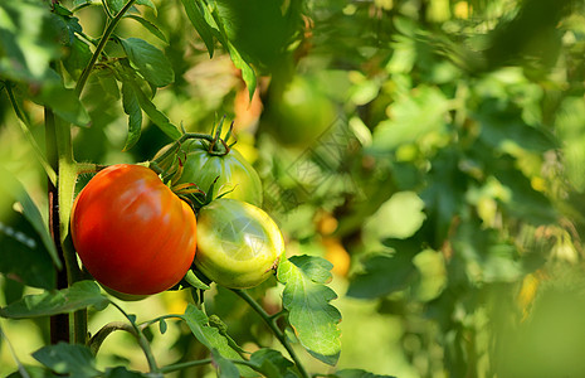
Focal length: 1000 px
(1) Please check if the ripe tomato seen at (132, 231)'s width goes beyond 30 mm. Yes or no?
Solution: Yes.
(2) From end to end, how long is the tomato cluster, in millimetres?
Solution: Approx. 117 mm.
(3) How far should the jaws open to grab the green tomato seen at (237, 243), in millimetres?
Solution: Approx. 52 mm.
